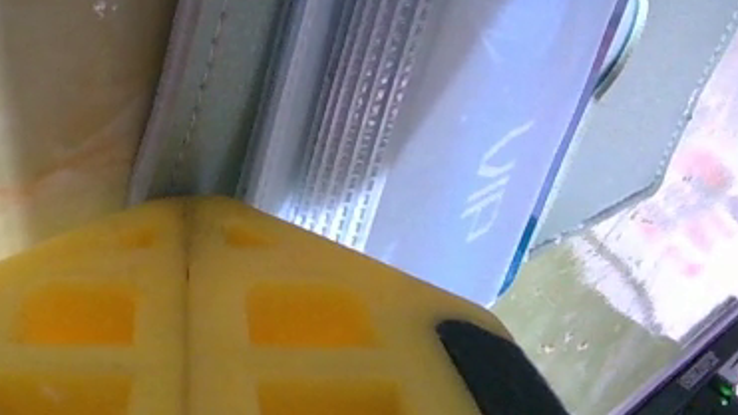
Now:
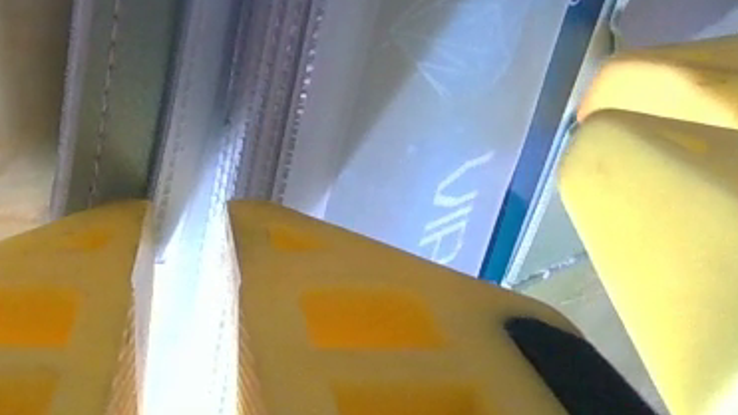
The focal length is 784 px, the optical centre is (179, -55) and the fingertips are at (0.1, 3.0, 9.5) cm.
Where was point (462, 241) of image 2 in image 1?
[497, 211]
